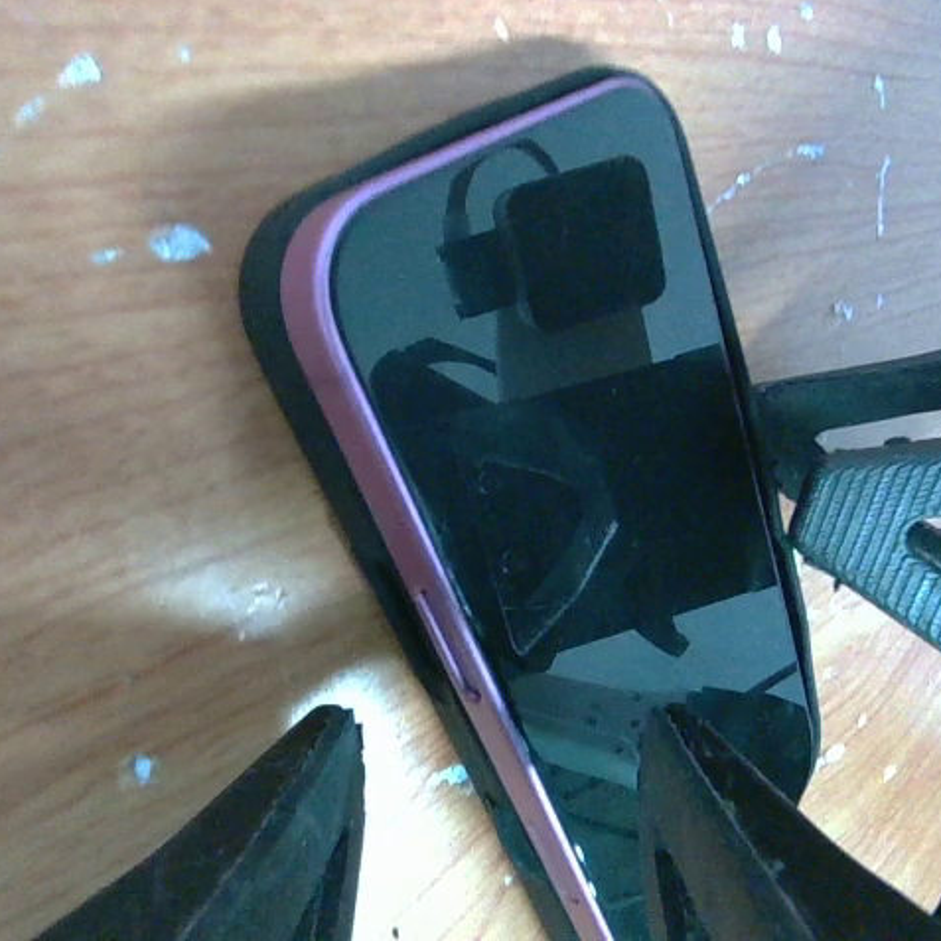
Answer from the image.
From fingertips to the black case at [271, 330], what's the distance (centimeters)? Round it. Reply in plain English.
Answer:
It's 6 centimetres.
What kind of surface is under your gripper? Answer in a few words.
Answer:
A scuffed wooden surface
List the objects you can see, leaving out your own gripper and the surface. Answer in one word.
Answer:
Phone
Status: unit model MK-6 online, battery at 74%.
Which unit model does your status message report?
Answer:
The unit model is MK-6.
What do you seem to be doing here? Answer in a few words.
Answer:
Handling or picking up a phone
